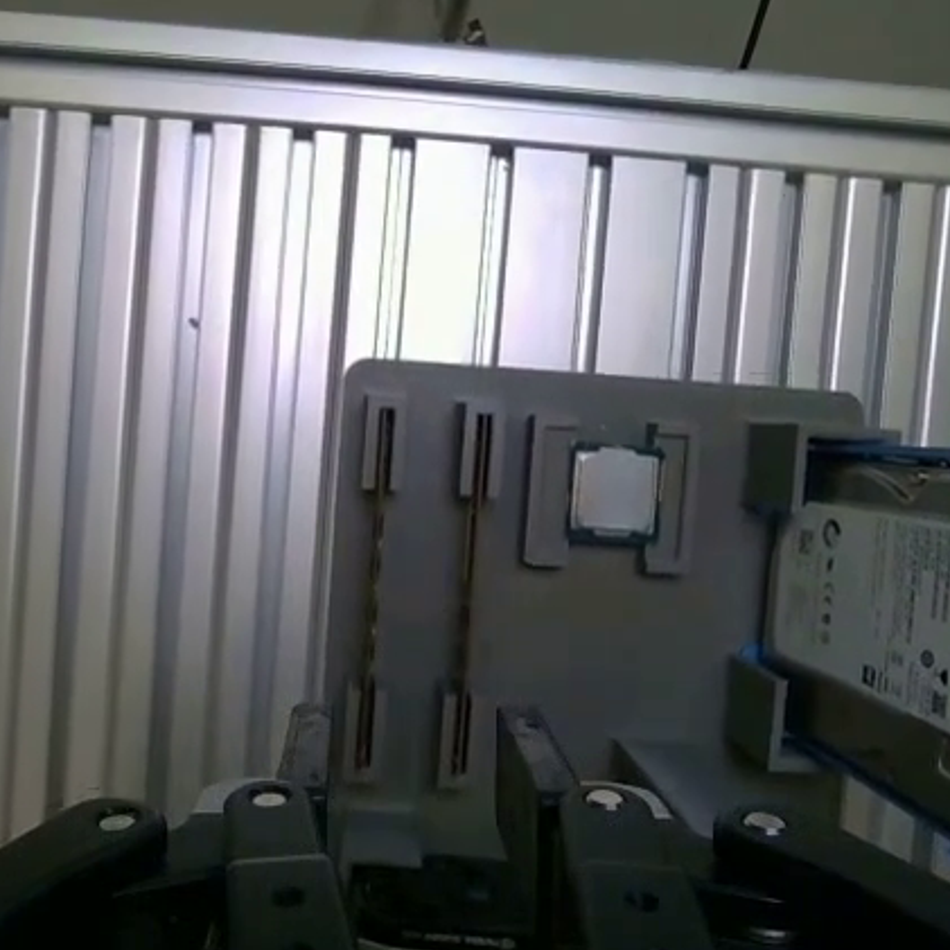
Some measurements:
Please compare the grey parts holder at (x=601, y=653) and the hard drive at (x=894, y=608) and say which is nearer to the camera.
the hard drive

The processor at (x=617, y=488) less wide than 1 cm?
no

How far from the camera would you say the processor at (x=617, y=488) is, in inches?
13.3 in

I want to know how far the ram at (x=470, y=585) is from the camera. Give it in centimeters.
34.8 cm

